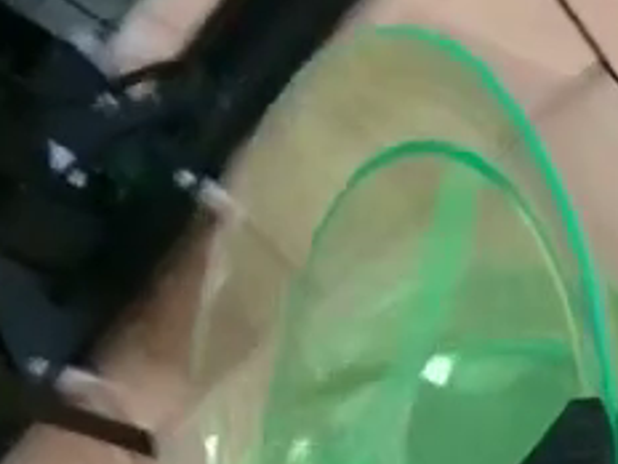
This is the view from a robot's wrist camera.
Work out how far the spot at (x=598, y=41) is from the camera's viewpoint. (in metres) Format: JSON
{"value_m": 0.329}
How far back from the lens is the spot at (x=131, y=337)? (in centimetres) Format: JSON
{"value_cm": 44.5}
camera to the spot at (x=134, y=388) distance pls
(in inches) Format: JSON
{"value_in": 16.7}
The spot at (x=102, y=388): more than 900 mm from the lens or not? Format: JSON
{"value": false}
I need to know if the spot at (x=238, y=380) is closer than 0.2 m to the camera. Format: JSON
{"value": false}
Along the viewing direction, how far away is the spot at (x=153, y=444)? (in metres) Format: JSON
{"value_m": 0.398}
